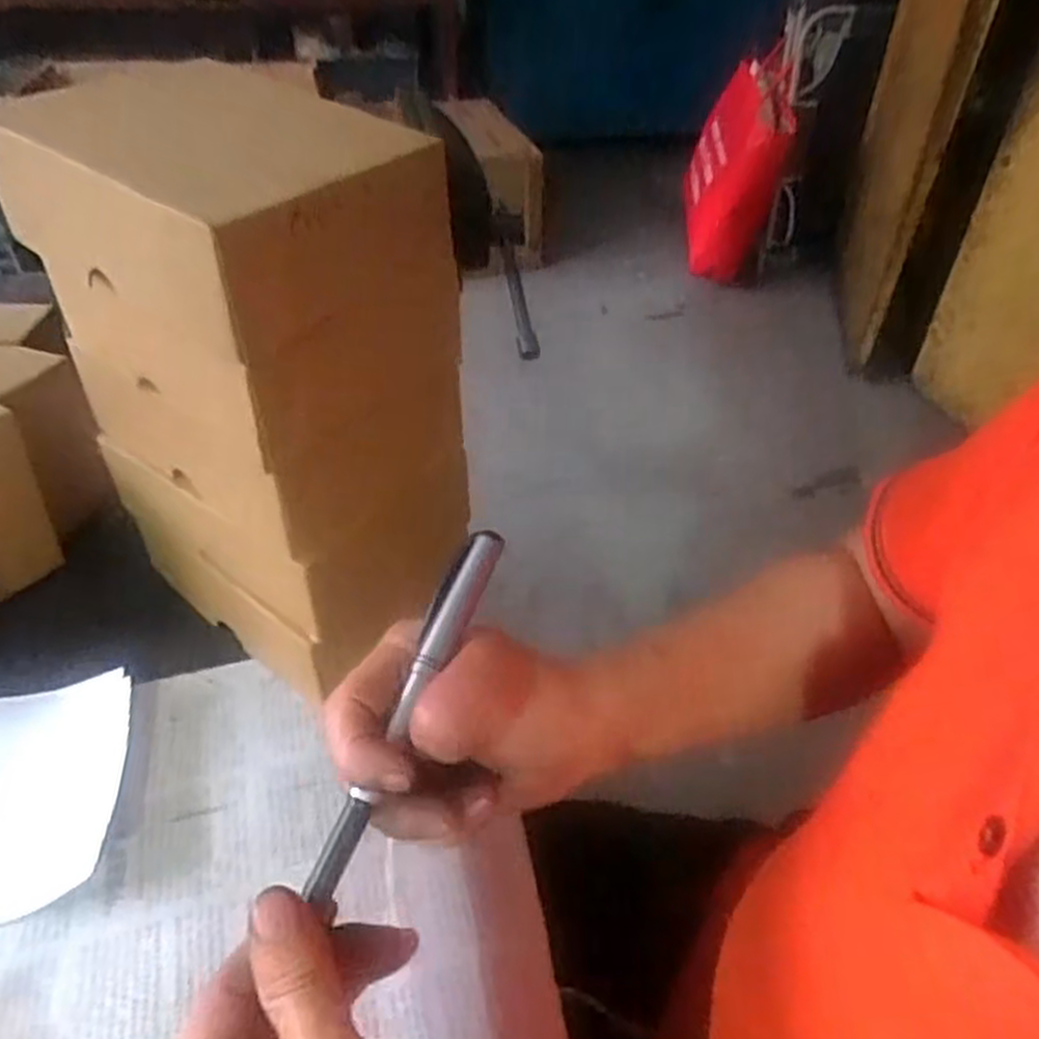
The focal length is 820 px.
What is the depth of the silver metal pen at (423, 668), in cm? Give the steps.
Edge pixels: (489, 530), (315, 909)
Actual size across the view ≈ 14.9 cm
Size in the image = √((489 - 315)² + (909 - 530)²) = 417 px
Depth = focal length × actual size / size in the image = 820 × 14.9 / 417 = 29.3 cm
